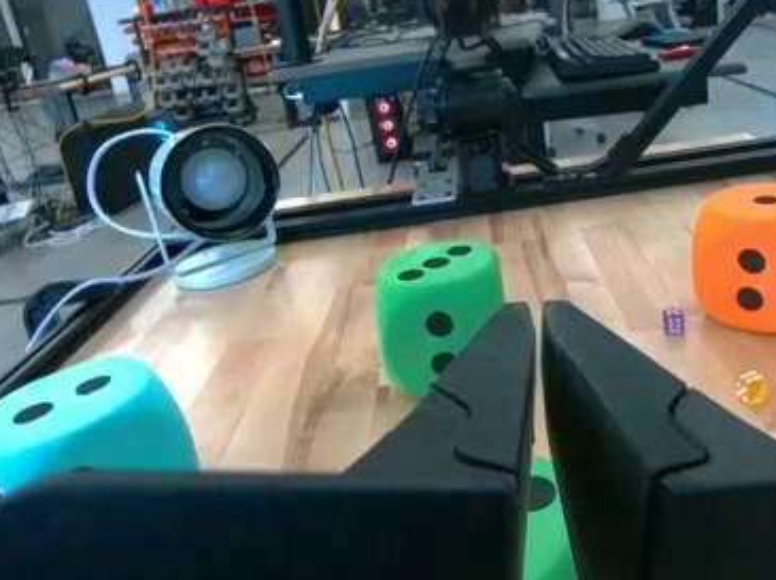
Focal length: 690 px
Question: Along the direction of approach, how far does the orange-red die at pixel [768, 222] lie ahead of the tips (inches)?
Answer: About 12.0 inches

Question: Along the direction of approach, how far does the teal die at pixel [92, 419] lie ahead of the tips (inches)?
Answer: About 6.7 inches

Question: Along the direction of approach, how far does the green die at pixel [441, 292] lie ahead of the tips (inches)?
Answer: About 10.8 inches

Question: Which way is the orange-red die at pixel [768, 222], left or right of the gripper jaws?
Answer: Right

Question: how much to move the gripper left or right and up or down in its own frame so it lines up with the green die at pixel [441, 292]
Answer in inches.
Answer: Left: 1.2 inches / down: 5.3 inches

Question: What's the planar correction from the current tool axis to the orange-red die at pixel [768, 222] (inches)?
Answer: Right: 6.8 inches / down: 4.0 inches

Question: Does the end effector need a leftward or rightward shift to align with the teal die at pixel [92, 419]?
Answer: Left

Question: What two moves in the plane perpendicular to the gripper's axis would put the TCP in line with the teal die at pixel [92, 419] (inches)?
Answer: Left: 7.5 inches / down: 5.8 inches

